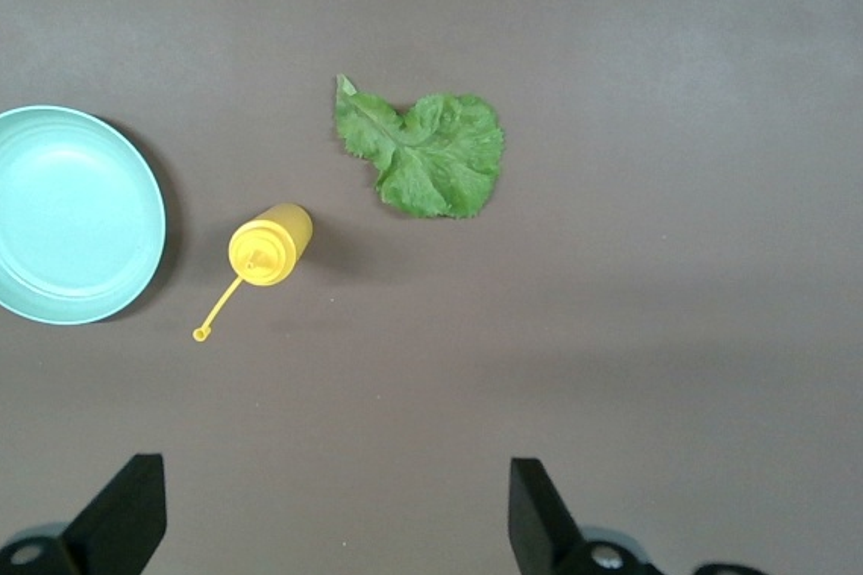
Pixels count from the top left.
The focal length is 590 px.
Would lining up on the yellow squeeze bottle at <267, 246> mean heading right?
no
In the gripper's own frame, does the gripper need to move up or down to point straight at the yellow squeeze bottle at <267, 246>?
Move up.
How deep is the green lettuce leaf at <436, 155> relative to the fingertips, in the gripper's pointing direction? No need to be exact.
0.38 m.
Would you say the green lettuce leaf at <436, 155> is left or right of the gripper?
Should be right.
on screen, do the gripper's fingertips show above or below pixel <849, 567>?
The gripper's fingertips appear above pixel <849, 567> in the frame.
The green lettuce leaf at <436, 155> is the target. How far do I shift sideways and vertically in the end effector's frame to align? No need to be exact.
Move 0.06 m to the right and 0.11 m up.
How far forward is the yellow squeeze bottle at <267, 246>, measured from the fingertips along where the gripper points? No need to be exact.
Close to 0.24 m.
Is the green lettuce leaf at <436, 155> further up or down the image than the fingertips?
In the image, the green lettuce leaf at <436, 155> appears further up.
